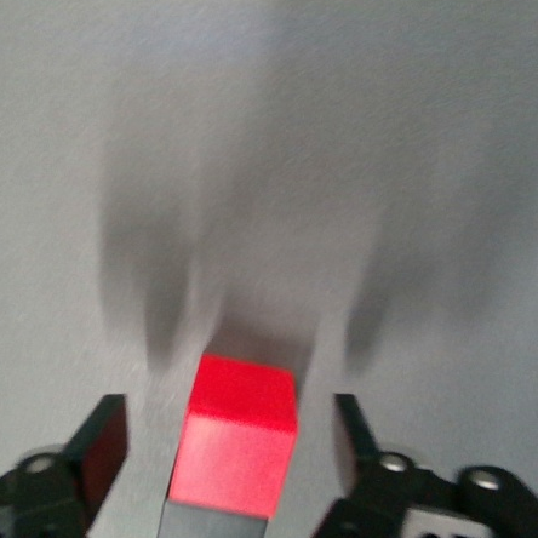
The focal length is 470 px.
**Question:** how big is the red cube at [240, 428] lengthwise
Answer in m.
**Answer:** I'd guess 0.050 m.

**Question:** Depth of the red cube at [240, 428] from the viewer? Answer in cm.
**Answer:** 13.3 cm or so.

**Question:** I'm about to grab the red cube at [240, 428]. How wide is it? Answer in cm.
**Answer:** Looks like 3.2 cm.

